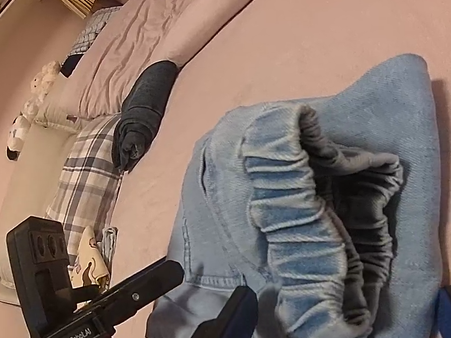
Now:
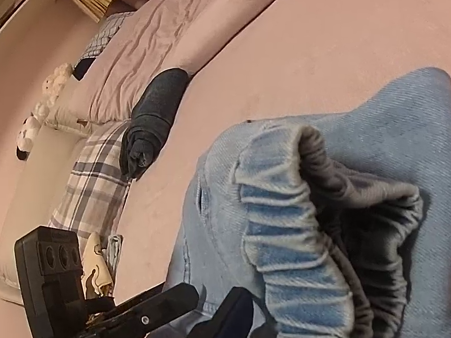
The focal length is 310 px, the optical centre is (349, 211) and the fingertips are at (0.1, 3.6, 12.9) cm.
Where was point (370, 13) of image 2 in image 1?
[355, 4]
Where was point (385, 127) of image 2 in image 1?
[369, 107]
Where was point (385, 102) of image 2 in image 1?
[368, 85]
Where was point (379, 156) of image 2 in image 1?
[364, 134]
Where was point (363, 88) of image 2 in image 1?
[349, 73]
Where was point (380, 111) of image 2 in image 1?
[364, 93]
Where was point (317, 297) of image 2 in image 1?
[315, 250]
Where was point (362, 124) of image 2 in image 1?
[349, 105]
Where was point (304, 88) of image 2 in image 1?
[295, 76]
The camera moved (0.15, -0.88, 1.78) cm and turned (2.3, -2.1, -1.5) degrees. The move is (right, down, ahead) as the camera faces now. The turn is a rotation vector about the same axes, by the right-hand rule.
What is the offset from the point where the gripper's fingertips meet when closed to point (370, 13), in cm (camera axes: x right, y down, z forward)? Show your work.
In image 1: (355, 4)
Lens distortion: too large to triangulate
Depth: about 21.7 cm
Right of the camera: about 1.8 cm
Down from the camera: about -16.4 cm
Offset = (right, down, depth) - fingertips = (1.8, -16.4, 21.7) - (0.1, 3.6, 12.9) = (1.7, -20.0, 8.8) cm
Between the fingers? no
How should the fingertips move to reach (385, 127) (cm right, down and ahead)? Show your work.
In image 1: (369, 107)
Lens distortion: small
Without the rotation = (369, 107) rotated by (-2.3, 2.1, 1.5) degrees = (383, 121)
Disparity in y = 121 - 127 = -6 px, too small to triangulate
Depth: about 11.6 cm
Right of the camera: about 1.4 cm
Down from the camera: about -3.3 cm
Offset = (right, down, depth) - fingertips = (1.4, -3.3, 11.6) - (0.1, 3.6, 12.9) = (1.3, -6.9, -1.3) cm
Between the fingers? no
